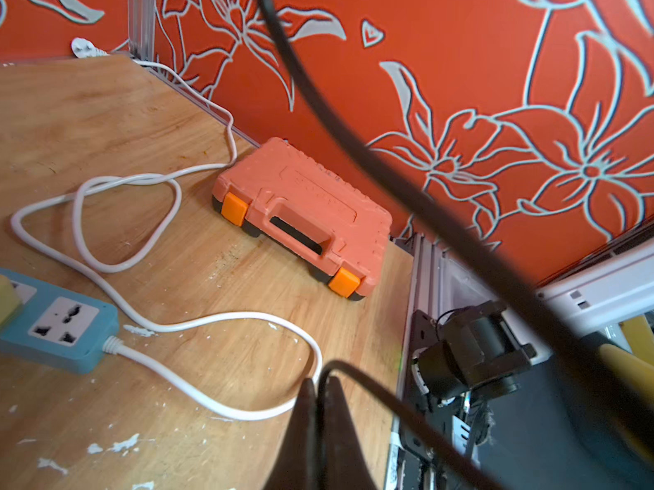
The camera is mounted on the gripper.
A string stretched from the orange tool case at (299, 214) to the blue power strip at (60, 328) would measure eleven inches.
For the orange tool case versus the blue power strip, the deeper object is the orange tool case.
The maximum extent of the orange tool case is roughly ten inches.
